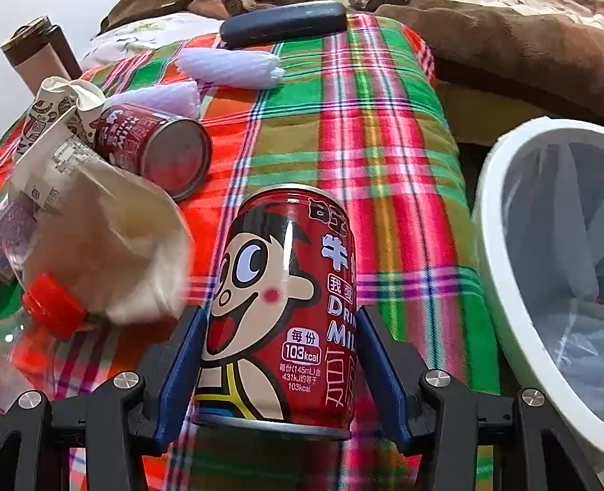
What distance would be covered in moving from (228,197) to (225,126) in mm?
74

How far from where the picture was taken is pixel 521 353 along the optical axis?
0.114 metres

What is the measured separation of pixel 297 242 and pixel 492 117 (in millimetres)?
578

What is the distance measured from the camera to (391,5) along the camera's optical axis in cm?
49.4

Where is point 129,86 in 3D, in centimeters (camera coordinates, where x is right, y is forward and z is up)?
(-19.6, 32.5, 18.2)

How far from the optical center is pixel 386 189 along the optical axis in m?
0.175

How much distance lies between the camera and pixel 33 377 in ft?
0.442

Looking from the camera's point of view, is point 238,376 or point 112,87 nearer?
point 238,376

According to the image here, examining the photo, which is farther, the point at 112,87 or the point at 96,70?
the point at 96,70

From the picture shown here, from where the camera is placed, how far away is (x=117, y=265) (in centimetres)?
12.3

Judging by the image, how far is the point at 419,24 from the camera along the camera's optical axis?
45.5 cm

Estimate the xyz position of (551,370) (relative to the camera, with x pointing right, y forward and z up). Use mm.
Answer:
(103, 105, -52)

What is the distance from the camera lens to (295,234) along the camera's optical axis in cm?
10.9

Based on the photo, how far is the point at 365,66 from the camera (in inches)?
10.08

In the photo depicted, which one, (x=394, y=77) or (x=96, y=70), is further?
(x=96, y=70)

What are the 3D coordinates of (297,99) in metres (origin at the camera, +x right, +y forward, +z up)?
(-0.002, 0.239, 0.108)

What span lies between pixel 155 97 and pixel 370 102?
6.27 inches

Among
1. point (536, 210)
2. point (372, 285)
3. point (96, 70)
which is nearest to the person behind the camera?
point (372, 285)

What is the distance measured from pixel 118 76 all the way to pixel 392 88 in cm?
34.8

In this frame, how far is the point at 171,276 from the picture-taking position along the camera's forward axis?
4.94 inches

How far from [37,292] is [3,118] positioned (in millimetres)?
1336

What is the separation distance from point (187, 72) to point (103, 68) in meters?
0.250

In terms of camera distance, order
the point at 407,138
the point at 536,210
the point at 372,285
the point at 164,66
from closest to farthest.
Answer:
1. the point at 372,285
2. the point at 407,138
3. the point at 536,210
4. the point at 164,66
